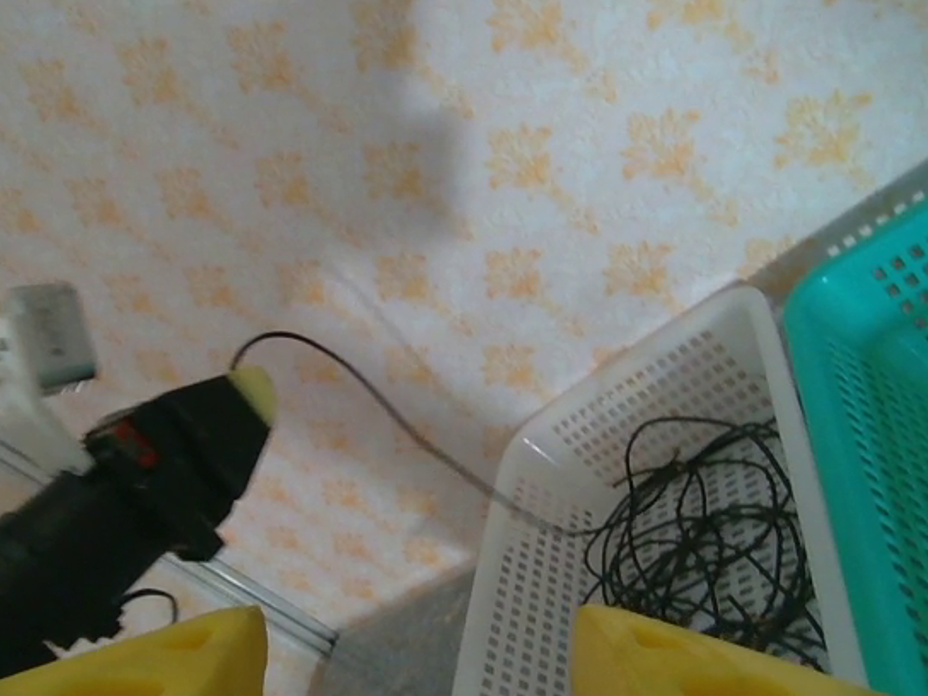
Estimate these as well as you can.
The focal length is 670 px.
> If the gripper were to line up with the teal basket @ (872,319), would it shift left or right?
right
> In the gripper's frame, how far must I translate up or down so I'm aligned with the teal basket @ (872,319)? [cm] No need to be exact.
down 7 centimeters
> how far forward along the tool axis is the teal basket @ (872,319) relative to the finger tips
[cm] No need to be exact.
32 centimeters
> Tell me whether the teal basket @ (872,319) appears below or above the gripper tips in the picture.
above
